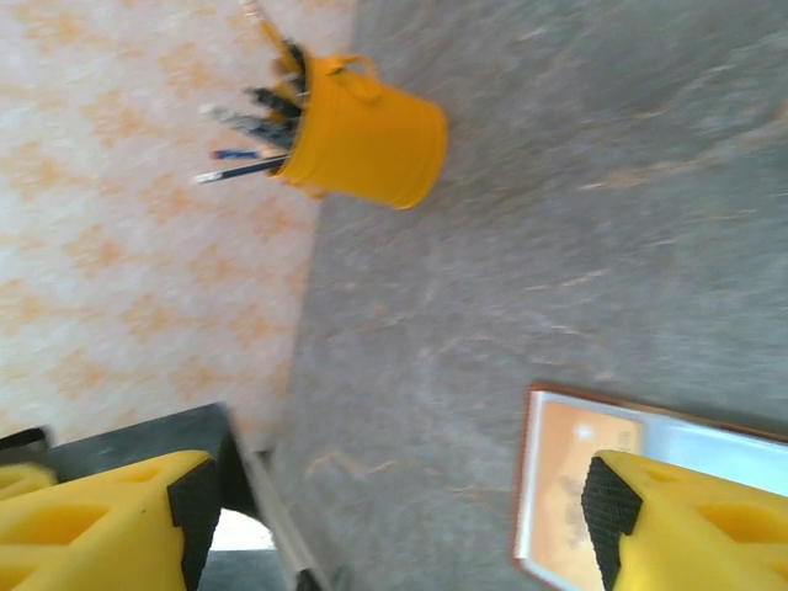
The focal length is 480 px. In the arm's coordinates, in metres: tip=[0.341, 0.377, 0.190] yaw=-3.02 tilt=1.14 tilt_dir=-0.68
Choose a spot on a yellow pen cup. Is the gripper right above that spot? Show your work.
Yellow pen cup: pixel (365, 129)
Going straight down, the gripper lands at: (757, 443)
Error right in the image ~ -0.179 m
Error up in the image ~ 0.205 m
Image right, in the arm's axes = (cos(yaw), sin(yaw)) = (cos(-3.02), sin(-3.02)) = (-0.993, -0.121)
Image up, in the arm's axes = (-sin(yaw), cos(yaw)) = (0.121, -0.993)
Move = error right * image right + error up * image up = -0.179 * (-0.993, -0.121) + 0.205 * (0.121, -0.993) = (0.203, -0.182) m
New position = tip + move = (0.341, 0.377) + (0.203, -0.182) = (0.544, 0.195) m
Length of the move = sqrt(0.203**2 + (-0.182)**2) = 0.273 m
Lined up (within 0.02 m)? 0.273 >= 0.02, so no
